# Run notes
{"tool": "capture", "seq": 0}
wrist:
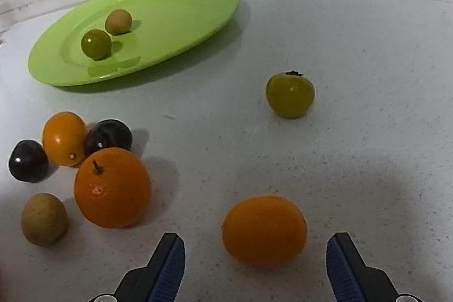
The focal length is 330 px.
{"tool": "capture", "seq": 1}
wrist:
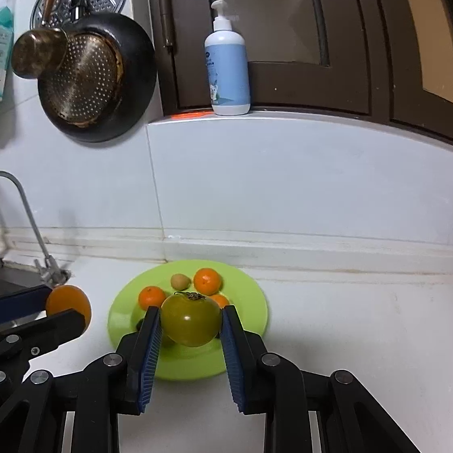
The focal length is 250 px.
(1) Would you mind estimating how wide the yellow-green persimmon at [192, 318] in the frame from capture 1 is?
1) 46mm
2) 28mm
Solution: 2
